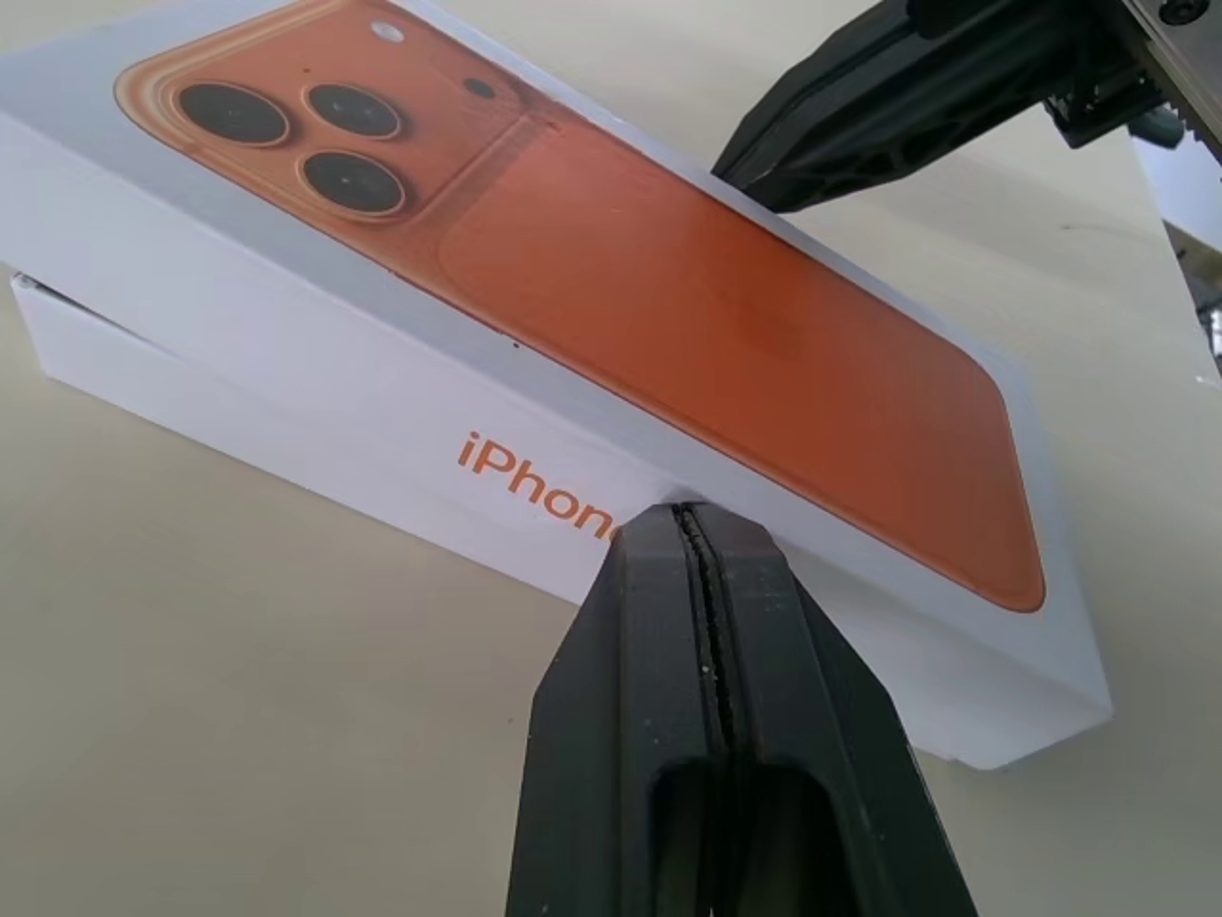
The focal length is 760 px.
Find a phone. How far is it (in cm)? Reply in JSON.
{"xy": [340, 109], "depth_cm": 11.8}
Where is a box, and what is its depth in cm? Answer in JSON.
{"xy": [493, 323], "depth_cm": 10.0}
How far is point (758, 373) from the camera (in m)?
0.12
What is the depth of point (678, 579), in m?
0.07
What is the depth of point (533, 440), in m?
0.10
